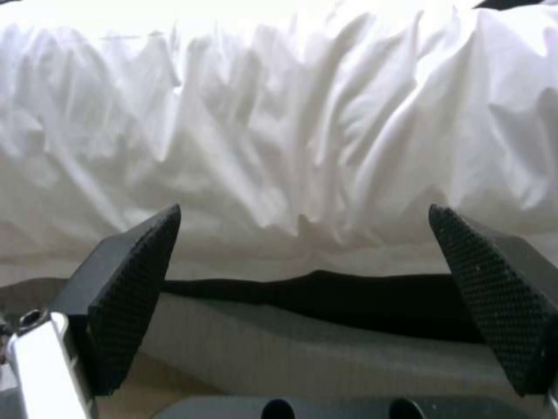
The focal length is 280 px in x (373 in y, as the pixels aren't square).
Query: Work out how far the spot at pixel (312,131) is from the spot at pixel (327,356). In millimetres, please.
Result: That's roughly 281 mm.
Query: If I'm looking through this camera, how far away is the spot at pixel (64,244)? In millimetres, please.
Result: Its depth is about 370 mm.
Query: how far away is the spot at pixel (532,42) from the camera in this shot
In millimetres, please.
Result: Its depth is about 274 mm.
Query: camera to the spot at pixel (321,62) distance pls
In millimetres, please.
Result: Approximately 289 mm.
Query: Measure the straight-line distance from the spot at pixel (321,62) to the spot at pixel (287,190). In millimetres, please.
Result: 107 mm or so.
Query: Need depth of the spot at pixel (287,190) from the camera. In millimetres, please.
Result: Around 314 mm.
